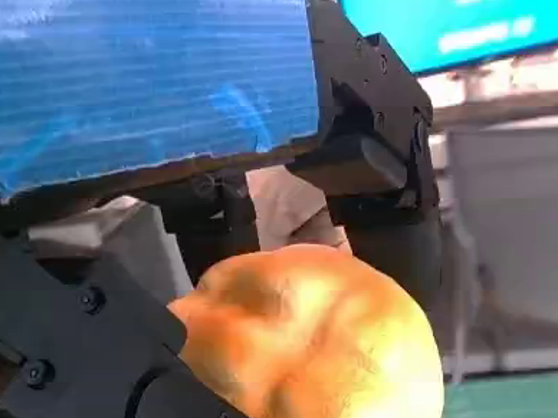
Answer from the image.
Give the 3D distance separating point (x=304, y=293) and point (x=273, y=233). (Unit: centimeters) 240.9 centimeters
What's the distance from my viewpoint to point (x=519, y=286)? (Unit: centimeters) 100.2 centimeters
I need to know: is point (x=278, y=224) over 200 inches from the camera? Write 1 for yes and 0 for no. 0
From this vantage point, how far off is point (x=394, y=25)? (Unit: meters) 1.125 meters
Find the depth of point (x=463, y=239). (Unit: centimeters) 101.3 centimeters
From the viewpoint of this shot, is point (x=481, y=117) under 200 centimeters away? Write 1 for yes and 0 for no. 1
